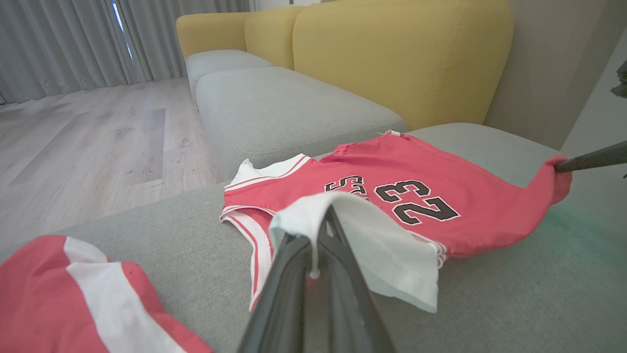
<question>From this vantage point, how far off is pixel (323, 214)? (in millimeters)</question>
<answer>92 mm.</answer>
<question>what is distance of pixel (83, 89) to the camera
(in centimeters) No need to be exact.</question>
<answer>263 cm.</answer>
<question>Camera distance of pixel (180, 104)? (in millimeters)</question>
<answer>2041 mm.</answer>
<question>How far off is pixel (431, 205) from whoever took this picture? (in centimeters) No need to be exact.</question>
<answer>32 cm.</answer>
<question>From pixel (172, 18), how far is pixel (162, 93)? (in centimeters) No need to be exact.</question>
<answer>107 cm.</answer>
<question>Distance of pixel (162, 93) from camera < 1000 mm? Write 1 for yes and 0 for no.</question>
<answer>0</answer>
